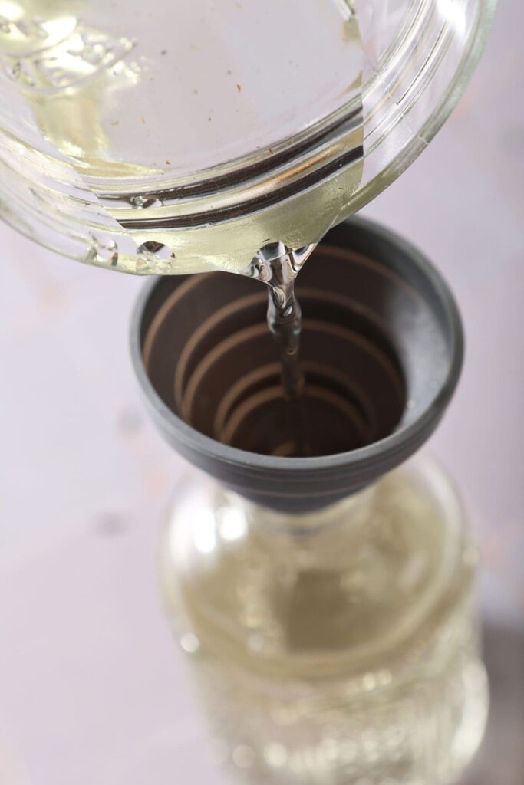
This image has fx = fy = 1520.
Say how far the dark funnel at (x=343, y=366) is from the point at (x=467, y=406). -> Approximately 19 centimetres.
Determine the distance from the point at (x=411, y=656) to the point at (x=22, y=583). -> About 18 centimetres.
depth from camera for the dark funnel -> I'd say 38 centimetres.
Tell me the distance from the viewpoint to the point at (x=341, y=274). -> 37 centimetres from the camera.
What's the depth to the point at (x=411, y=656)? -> Roughly 42 centimetres from the viewpoint.
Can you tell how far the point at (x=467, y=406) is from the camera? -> Looks like 56 centimetres.
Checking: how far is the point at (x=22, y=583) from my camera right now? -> About 55 centimetres from the camera.
